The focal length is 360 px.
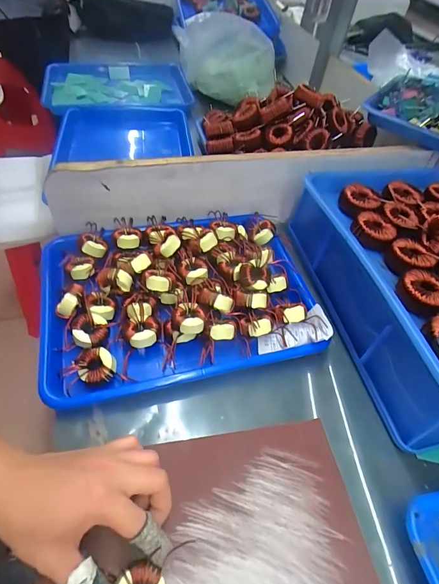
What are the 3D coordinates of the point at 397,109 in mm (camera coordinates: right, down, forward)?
(278, -286, 549)

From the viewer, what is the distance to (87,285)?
44.8cm

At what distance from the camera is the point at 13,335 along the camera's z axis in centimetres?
125.0

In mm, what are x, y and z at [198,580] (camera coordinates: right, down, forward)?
(-18, 239, 310)

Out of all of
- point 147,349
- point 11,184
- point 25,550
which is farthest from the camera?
point 11,184

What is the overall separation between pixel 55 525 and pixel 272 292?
325 millimetres

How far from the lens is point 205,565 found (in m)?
0.32

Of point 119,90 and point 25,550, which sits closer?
point 25,550

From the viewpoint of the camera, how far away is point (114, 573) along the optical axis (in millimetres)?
306

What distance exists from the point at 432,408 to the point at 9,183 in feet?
3.76

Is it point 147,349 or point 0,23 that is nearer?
point 147,349

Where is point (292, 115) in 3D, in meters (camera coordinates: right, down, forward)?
(0.123, -0.299, 0.591)

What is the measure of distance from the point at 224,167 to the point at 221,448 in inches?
13.96

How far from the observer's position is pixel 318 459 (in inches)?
14.70

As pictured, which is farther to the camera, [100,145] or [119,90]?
[119,90]

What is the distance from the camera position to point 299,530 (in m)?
0.33

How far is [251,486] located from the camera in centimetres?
35.3

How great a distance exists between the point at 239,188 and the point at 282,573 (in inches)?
17.46

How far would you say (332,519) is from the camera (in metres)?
0.34

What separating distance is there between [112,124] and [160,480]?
695 millimetres

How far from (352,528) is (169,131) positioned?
0.76 metres

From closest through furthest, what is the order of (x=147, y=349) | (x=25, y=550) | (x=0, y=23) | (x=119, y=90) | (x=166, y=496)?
(x=25, y=550) → (x=166, y=496) → (x=147, y=349) → (x=119, y=90) → (x=0, y=23)

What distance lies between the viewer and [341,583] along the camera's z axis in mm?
315
